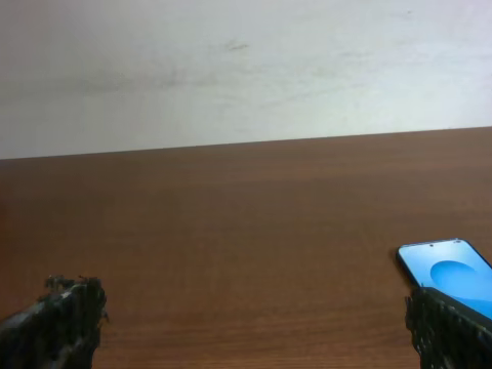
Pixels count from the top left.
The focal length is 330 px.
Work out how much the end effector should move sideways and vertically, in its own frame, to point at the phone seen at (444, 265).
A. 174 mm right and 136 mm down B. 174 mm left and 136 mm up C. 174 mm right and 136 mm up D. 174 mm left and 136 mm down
A.
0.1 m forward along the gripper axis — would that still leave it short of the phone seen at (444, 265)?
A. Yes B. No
A.
